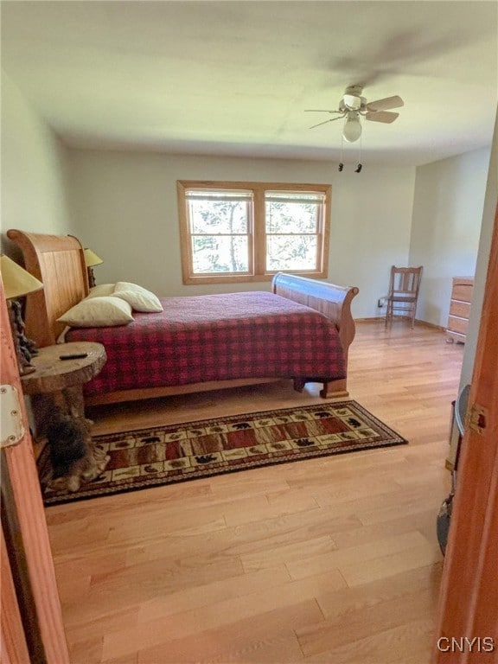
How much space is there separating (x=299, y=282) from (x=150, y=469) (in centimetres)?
245

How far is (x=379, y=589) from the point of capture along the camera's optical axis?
1298 mm

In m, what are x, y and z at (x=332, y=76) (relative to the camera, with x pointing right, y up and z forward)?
(0.58, 1.78, 2.45)

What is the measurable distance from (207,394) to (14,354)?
8.15 ft

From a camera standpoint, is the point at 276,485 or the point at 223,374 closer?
the point at 276,485

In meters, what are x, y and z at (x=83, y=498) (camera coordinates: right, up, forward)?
(-0.84, -0.85, 1.78)

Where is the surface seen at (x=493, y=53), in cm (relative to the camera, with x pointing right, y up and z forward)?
(149, 170, 213)

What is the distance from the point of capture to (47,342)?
2.27 metres

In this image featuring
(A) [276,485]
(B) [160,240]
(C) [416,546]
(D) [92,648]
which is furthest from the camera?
(B) [160,240]

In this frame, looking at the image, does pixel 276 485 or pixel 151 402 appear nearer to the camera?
pixel 276 485

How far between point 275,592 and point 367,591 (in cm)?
34

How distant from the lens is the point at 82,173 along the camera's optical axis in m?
4.28

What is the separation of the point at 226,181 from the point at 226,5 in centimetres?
309

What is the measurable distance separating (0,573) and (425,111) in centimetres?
400

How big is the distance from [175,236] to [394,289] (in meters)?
3.55

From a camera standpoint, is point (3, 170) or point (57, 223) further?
point (57, 223)

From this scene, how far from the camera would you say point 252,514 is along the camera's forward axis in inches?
65.5

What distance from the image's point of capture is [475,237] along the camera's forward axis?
4.49 metres

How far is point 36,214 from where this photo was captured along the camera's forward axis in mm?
2848

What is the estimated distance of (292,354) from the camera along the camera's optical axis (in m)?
2.81

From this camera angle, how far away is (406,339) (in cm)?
470

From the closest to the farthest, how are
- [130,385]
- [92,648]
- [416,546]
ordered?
[92,648] < [416,546] < [130,385]

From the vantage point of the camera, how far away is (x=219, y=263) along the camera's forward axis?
5.02 meters
